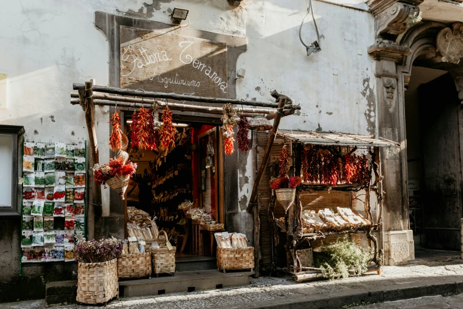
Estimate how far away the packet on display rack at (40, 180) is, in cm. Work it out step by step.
Endpoints: (39, 171), (39, 187)
True size ≈ 24.9 cm
Apparent size = 187 − 171 = 16 px
Focal length ≈ 410 px
Depth = focal length × true size ÷ apparent size = 410 × 24.9 ÷ 16 = 638.1 cm
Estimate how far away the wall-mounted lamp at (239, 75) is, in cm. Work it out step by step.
Endpoints: (240, 68), (235, 81)
True size ≈ 28.4 cm
Apparent size = √((240 − 235)² + (81 − 68)²) = 14 px
Depth = focal length × true size ÷ apparent size = 410 × 28.4 ÷ 14 = 831.7 cm
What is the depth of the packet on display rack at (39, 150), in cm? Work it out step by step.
Endpoints: (39, 142), (39, 158)
True size ≈ 25.7 cm
Apparent size = 158 − 142 = 16 px
Depth = focal length × true size ÷ apparent size = 410 × 25.7 ÷ 16 = 658.6 cm
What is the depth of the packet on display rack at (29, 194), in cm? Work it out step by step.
Endpoints: (28, 187), (28, 199)
True size ≈ 20.2 cm
Apparent size = 199 − 187 = 12 px
Depth = focal length × true size ÷ apparent size = 410 × 20.2 ÷ 12 = 690.2 cm
